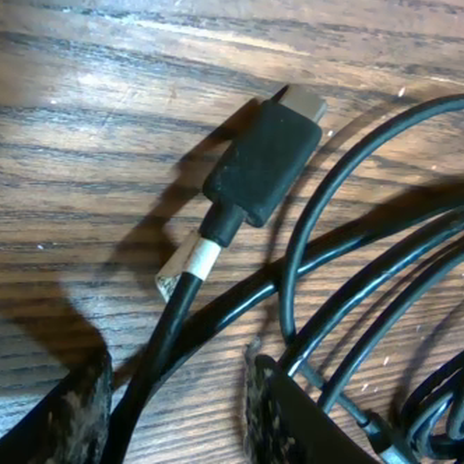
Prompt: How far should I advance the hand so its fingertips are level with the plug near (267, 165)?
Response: 0.005 m.

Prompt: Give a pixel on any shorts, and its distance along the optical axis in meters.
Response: Shorts not found.

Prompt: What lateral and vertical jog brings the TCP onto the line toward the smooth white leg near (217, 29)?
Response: No smooth white leg in this image.

